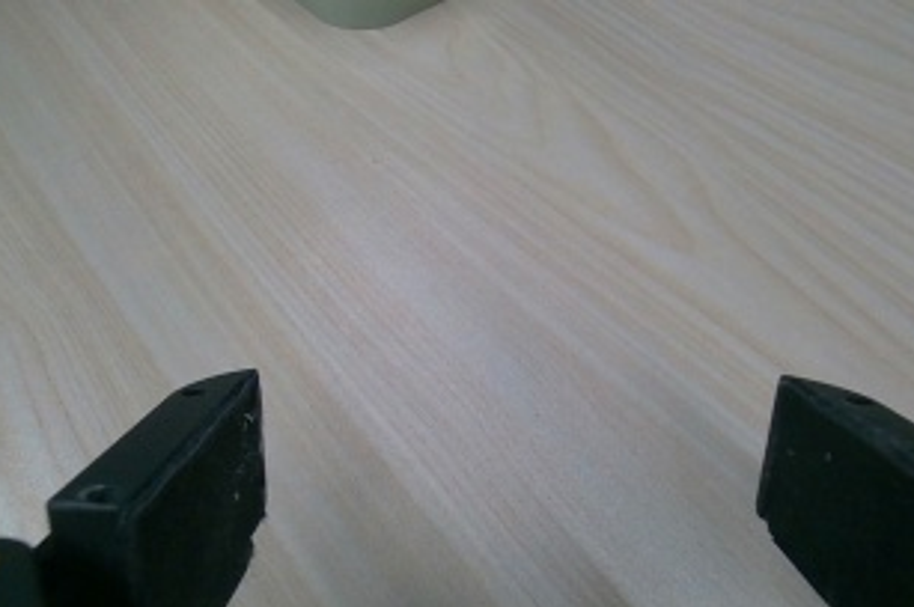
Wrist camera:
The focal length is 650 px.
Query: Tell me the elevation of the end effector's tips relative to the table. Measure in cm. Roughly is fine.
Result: 4 centimeters
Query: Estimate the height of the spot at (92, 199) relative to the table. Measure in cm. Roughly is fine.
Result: 0 centimeters
